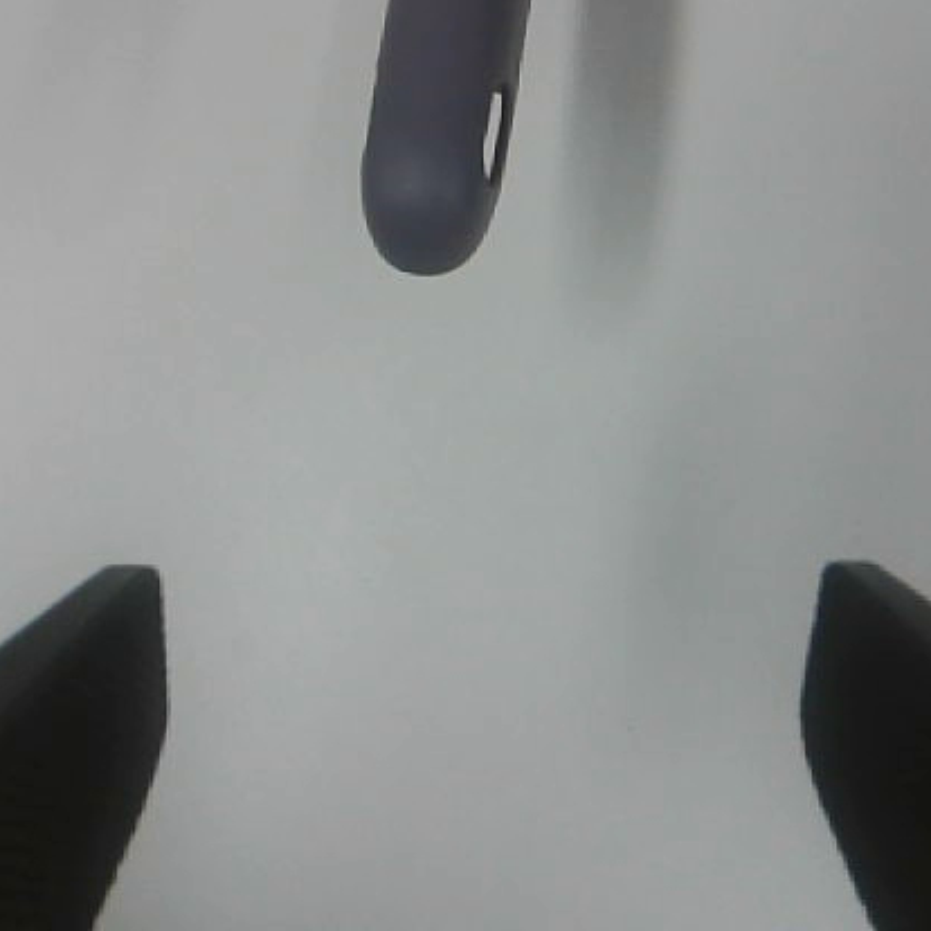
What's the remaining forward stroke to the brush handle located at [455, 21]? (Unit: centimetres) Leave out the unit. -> 13.5
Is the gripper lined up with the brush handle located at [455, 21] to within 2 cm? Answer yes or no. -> no
